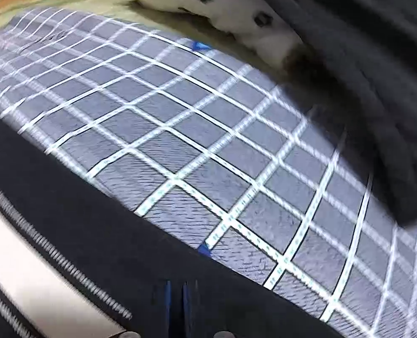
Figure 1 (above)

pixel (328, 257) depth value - 15 centimetres.
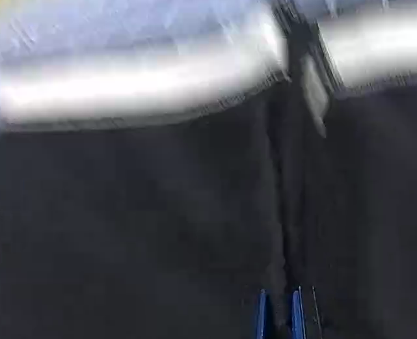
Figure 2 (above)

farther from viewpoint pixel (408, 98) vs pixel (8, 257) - Pixel (8, 257).
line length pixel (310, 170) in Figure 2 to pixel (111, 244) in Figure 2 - 11 centimetres.
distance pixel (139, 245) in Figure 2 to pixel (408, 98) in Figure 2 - 16 centimetres.
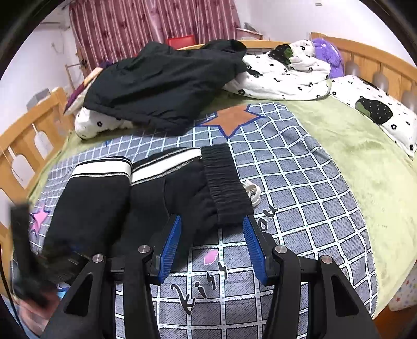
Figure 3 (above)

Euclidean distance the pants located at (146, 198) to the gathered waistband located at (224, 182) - 13 centimetres.
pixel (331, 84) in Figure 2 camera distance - 22 centimetres.
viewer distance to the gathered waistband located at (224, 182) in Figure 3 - 25 centimetres.
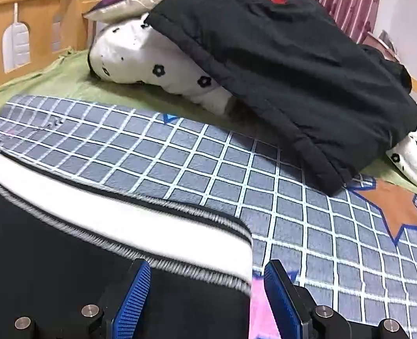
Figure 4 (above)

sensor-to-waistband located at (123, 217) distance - 17 centimetres.
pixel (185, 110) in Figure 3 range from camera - 41 centimetres.
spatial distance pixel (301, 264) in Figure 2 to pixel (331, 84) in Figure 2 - 11 centimetres.
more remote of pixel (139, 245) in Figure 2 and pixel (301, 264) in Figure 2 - Pixel (139, 245) in Figure 2.
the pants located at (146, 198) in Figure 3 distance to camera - 25 centimetres.
